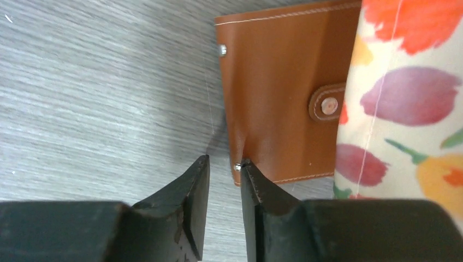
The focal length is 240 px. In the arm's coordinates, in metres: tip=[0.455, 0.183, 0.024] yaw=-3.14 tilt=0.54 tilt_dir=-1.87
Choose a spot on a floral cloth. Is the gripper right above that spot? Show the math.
Floral cloth: pixel (399, 151)
Where the gripper would land: (222, 158)
Error right in the image ≈ 0.054 m
Error up in the image ≈ 0.033 m
Image right, in the arm's axes = (cos(yaw), sin(yaw)) = (cos(-3.14), sin(-3.14)) = (-1.000, -0.002)
Image up, in the arm's axes = (-sin(yaw), cos(yaw)) = (0.002, -1.000)
Move = error right × image right + error up × image up = 0.054 × (-1.000, -0.002) + 0.033 × (0.002, -1.000) = (-0.054, -0.033) m
New position = tip + move = (0.455, 0.183) + (-0.054, -0.033) = (0.401, 0.150) m
Length of the move = √((-0.054)² + (-0.033)²) = 0.063 m
Lined up (within 0.02 m)? 0.063 ≥ 0.02, so no
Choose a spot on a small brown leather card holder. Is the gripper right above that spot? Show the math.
Small brown leather card holder: pixel (286, 45)
Where the gripper would land: (222, 158)
Error right in the image ≈ 0.032 m
Error up in the image ≈ 0.069 m
Image right, in the arm's axes = (cos(yaw), sin(yaw)) = (cos(-3.14), sin(-3.14)) = (-1.000, -0.002)
Image up, in the arm's axes = (-sin(yaw), cos(yaw)) = (0.002, -1.000)
Move = error right × image right + error up × image up = 0.032 × (-1.000, -0.002) + 0.069 × (0.002, -1.000) = (-0.032, -0.069) m
New position = tip + move = (0.455, 0.183) + (-0.032, -0.069) = (0.423, 0.114) m
Length of the move = √((-0.032)² + (-0.069)²) = 0.076 m
Lined up (within 0.02 m)? 0.076 ≥ 0.02, so no
